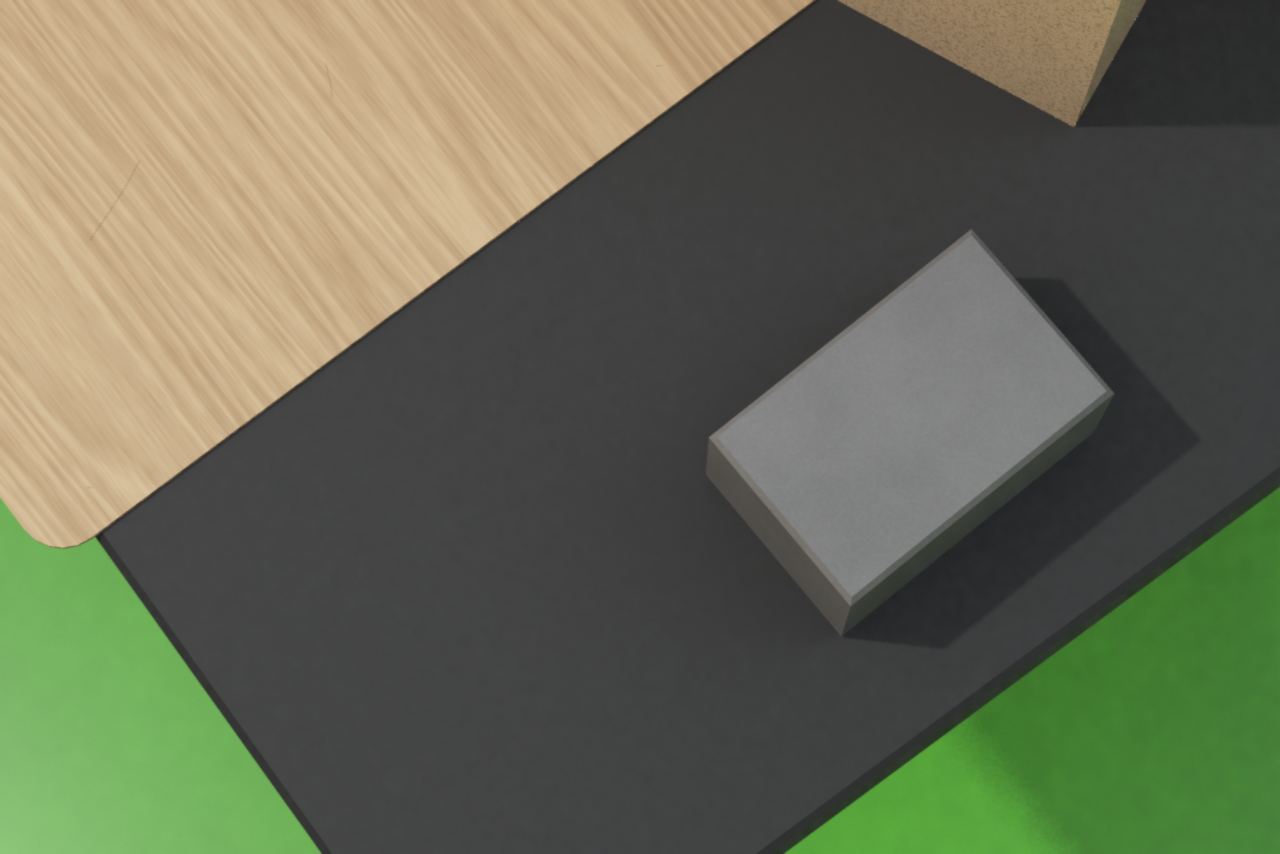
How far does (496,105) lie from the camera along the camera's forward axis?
2.928 feet

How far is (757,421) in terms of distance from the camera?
83.3cm

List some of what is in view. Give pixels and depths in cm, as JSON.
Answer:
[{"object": "block", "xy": [906, 431], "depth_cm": 83.3}]

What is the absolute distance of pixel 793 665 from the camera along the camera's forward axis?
862mm

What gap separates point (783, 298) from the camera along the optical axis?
2.896ft

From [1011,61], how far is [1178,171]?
5.1 cm

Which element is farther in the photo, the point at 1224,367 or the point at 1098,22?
the point at 1224,367

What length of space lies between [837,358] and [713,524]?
2.28 inches

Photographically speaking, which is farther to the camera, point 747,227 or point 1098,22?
point 747,227

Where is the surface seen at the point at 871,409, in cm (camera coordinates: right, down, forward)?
(5.3, -0.4, 83.4)

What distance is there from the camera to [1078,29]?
2.738ft

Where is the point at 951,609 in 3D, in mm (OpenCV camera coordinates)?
(74, 43, 865)

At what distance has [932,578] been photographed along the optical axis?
0.867 m

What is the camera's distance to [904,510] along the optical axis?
828 millimetres

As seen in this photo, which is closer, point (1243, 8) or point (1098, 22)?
point (1098, 22)

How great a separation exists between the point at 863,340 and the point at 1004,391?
34mm

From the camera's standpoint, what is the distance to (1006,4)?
2.769 feet

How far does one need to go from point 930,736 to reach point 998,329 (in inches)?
3.89
